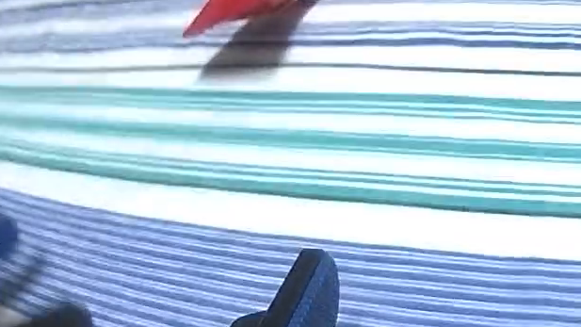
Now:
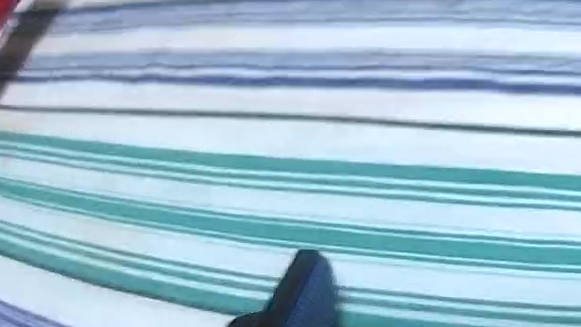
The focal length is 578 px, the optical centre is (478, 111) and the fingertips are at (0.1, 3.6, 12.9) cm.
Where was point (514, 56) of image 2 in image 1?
[471, 21]
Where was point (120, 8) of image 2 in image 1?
out of view
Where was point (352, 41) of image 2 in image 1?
[348, 15]
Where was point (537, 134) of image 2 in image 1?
[485, 74]
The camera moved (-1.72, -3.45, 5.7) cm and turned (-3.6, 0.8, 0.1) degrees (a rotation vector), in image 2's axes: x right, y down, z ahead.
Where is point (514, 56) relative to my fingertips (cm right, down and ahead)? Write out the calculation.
Match in image 1: (471, 21)
Lens distortion: small
Corrected for the turn = (471, 21) rotated by (3.6, -0.8, -0.1) degrees = (463, -17)
Shift in y = -17 - 56 = -73 px
Pixels from centre = -17 - 111 = -128 px
Depth = (focal length * move down - pixels from centre * move ahead) / shift = (578 * (-3.45) - (-128) * 5.7) / (-73) = (-1994.1 - (-729.6)) / (-73) = -1264.5 / (-73) = 17.3 cm
Right of the camera = (x - centre x) * depth / focal length = (514 - 478) * 17.3 / 578 = 1.1 cm
Down from the camera = (y - centre y) * depth / focal length = (56 - 111) * 17.3 / 578 = -1.6 cm
Offset = (right, down, depth) - fingertips = (1.1, -1.6, 17.3) - (0.1, 3.6, 12.9) = (1.0, -5.2, 4.4) cm
Between the fingers? no
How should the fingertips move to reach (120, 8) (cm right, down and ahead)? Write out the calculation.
Match in image 1: out of view, so can't triangulate
Estimated depth: about 21.4 cm
Right of the camera: about -15.6 cm
Down from the camera: about -4.5 cm
Offset = (right, down, depth) - fingertips = (-15.6, -4.5, 21.4) - (0.1, 3.6, 12.9) = (-15.7, -8.1, 8.5) cm
Between the fingers? no
